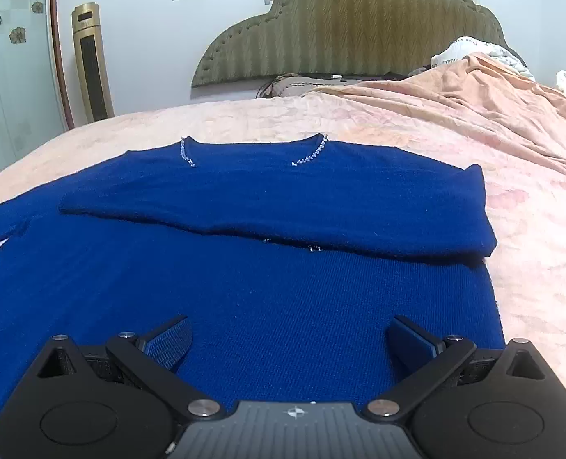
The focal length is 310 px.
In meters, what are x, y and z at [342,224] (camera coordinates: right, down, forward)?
(0.039, -0.004, 0.199)

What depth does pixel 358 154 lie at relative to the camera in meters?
0.31

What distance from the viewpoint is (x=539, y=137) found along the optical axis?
1.102 ft

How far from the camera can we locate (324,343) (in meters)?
0.13

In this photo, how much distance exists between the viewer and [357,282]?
0.527ft

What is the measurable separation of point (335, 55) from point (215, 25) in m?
0.60

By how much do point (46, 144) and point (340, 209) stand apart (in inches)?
33.12

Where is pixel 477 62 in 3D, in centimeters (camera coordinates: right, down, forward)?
(47.0, -42.5, 55.3)

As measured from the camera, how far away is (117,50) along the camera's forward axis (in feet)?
3.90

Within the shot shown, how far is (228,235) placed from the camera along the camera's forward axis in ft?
0.68

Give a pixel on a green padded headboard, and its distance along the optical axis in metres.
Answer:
(360,26), 1.230 metres

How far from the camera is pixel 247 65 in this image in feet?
4.30

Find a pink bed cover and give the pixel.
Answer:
(544,259)

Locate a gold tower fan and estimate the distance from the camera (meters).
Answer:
(91, 62), 0.996 meters

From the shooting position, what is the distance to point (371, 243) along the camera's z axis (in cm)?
18.1

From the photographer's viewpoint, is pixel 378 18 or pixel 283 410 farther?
pixel 378 18

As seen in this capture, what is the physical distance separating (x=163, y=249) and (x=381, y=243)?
5.66 inches

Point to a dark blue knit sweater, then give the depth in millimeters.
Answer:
[257, 292], 161 millimeters

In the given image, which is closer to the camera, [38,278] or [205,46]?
[38,278]

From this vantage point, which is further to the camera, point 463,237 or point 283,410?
point 463,237

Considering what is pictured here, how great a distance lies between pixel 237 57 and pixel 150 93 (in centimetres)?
47.7
